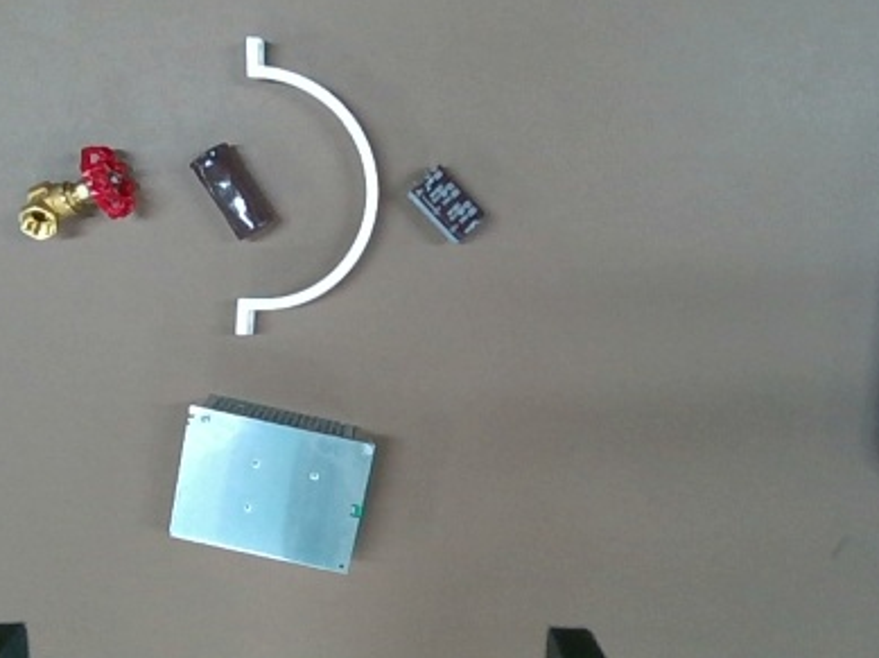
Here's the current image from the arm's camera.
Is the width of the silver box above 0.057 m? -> Yes
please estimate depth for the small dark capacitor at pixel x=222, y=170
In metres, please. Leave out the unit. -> 0.583
